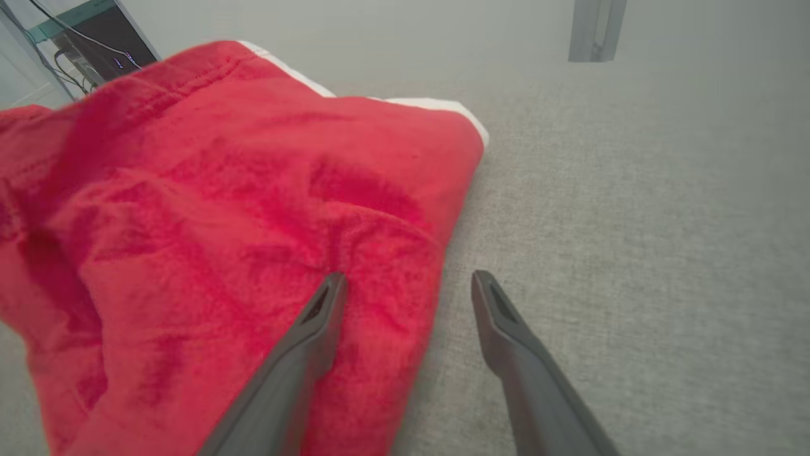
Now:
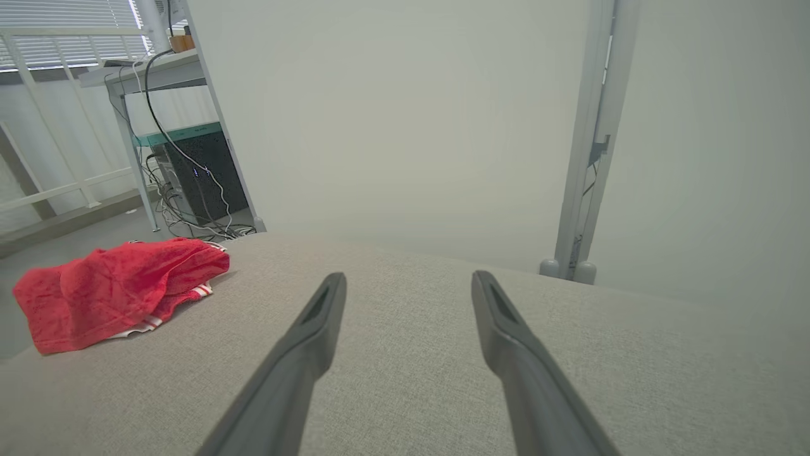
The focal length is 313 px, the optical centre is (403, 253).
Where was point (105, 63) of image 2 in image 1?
out of view
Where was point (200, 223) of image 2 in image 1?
hidden
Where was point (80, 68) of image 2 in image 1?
out of view
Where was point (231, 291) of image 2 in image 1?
hidden
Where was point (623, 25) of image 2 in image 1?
out of view
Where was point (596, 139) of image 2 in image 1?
out of view
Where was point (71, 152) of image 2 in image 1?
out of view
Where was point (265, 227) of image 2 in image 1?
hidden
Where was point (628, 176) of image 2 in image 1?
out of view
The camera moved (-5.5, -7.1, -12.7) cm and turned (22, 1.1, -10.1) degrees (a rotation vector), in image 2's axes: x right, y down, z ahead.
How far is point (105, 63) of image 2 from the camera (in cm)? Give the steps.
Match in image 1: out of view, so can't triangulate
Estimated depth: about 130.8 cm
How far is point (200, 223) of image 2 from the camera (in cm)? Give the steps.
Match in image 1: hidden, so can't triangulate
Estimated depth: about 185.4 cm
